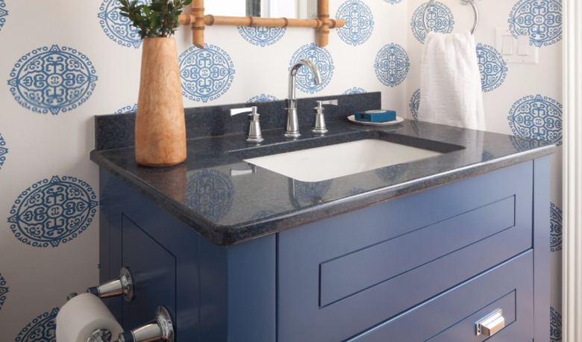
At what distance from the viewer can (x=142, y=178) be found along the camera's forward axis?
1.02 m

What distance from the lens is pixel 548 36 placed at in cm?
158

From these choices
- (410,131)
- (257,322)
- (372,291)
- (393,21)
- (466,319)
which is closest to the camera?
(257,322)

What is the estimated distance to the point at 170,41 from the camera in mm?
1098

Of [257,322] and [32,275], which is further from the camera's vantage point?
[32,275]

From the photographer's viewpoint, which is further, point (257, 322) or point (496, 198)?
point (496, 198)

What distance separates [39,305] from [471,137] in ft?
3.91

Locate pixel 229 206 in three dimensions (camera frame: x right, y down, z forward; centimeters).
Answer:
(-10, 6, 87)

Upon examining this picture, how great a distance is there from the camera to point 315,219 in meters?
0.87

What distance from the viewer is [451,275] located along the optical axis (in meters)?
1.16

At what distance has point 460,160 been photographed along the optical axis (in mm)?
1178

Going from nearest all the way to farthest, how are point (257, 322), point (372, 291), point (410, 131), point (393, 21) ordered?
1. point (257, 322)
2. point (372, 291)
3. point (410, 131)
4. point (393, 21)

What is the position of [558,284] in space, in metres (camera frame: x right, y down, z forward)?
(0.86, 0.37, 1.68)

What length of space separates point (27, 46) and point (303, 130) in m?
0.76

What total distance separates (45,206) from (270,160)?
55 cm

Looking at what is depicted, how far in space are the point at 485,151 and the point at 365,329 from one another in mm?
553

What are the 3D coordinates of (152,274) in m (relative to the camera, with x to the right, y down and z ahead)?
(-0.27, 0.20, 1.03)

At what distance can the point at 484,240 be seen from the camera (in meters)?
1.23

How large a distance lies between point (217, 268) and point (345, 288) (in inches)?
10.3

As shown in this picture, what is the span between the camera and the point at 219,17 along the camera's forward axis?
4.50 ft

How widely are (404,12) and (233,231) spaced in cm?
138

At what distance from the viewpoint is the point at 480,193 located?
47.4 inches
